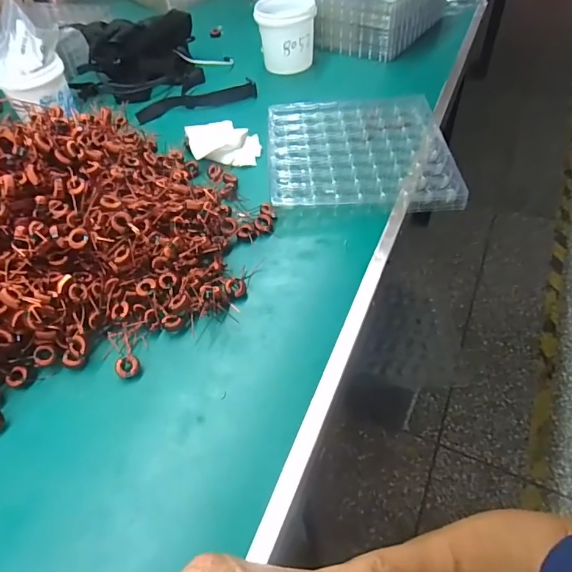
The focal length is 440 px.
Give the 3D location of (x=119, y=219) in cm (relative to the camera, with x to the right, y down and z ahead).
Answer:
(-21.2, -8.4, 55.7)

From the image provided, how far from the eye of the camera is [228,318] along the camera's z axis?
0.553 metres

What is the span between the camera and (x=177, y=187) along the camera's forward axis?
0.640m

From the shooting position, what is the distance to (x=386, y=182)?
2.221ft

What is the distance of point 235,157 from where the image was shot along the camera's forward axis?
0.763 metres

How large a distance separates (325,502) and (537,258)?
104.3 centimetres

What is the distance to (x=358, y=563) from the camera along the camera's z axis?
1.004 ft

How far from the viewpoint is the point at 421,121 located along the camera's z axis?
30.33 inches

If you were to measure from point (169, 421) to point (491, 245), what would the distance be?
4.494 feet

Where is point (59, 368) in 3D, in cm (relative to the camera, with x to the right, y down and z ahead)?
(-27.2, 9.8, 52.0)

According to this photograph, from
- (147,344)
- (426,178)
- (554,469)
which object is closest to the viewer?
(147,344)

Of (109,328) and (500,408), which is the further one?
(500,408)

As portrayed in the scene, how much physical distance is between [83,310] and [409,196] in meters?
0.477

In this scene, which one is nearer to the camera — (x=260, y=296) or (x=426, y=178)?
(x=260, y=296)

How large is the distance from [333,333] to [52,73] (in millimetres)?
739

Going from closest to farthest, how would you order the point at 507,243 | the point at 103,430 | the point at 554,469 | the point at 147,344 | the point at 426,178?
1. the point at 103,430
2. the point at 147,344
3. the point at 426,178
4. the point at 554,469
5. the point at 507,243

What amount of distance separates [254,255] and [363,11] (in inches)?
24.83

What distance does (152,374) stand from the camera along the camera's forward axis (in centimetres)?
51.0

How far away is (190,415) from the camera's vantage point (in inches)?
18.63

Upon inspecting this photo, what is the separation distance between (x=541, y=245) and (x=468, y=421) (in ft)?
2.339

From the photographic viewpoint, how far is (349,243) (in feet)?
2.047

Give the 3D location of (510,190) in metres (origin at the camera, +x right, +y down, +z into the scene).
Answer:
(0.797, -0.338, 1.593)
